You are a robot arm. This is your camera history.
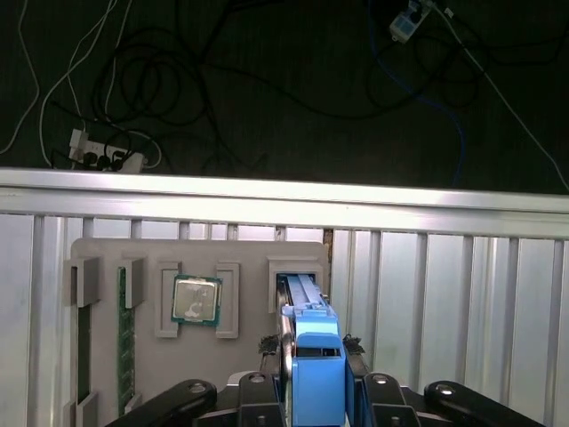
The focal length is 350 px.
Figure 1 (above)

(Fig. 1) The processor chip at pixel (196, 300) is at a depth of 27 centimetres.
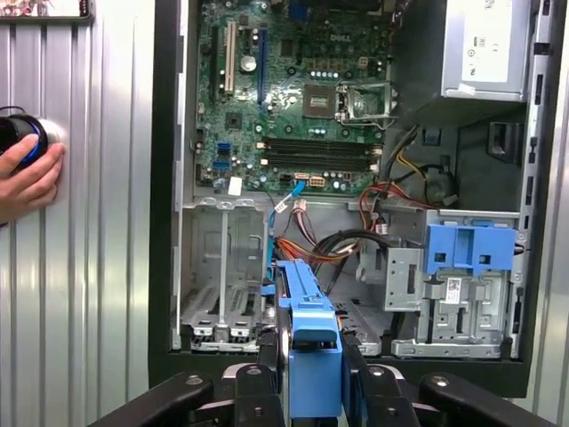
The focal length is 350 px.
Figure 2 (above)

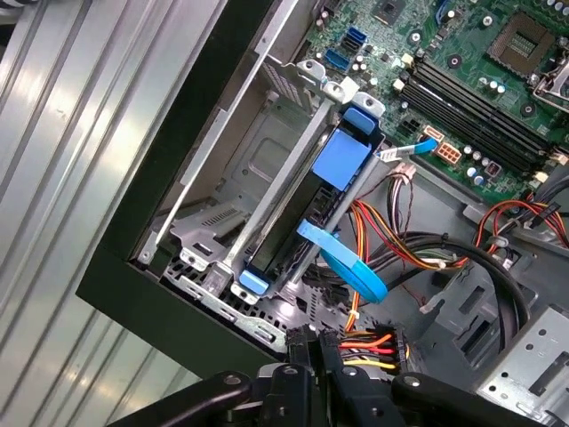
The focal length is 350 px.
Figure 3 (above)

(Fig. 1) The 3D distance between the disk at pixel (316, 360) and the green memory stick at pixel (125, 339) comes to 19 centimetres.
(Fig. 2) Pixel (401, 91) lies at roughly 42 centimetres from the camera.
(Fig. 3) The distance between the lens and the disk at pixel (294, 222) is 20 centimetres.
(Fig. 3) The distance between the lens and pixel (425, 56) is 30 centimetres.
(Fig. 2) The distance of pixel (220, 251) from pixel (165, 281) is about 17 centimetres.
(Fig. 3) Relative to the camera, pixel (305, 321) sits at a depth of 24 centimetres.
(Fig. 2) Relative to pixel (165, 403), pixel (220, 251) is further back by 39 centimetres.
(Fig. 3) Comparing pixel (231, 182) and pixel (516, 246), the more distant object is pixel (231, 182).
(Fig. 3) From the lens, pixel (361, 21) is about 30 centimetres away.
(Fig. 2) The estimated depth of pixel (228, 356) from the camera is 32 centimetres.
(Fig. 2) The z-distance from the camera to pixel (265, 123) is 46 centimetres.
